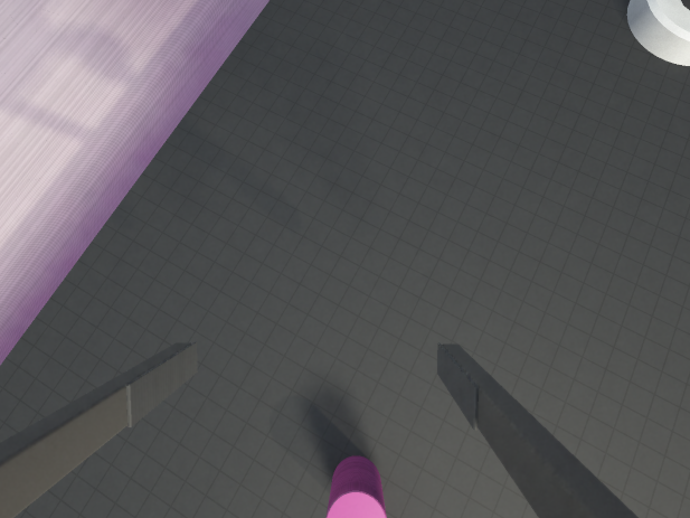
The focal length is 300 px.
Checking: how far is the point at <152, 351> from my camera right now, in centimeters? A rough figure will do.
21
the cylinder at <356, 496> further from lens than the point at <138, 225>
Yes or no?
no
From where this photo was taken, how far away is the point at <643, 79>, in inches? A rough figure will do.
9
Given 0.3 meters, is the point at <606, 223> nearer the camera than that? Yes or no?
yes
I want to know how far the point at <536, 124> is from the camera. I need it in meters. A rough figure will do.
0.23
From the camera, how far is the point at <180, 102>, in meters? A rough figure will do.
0.55
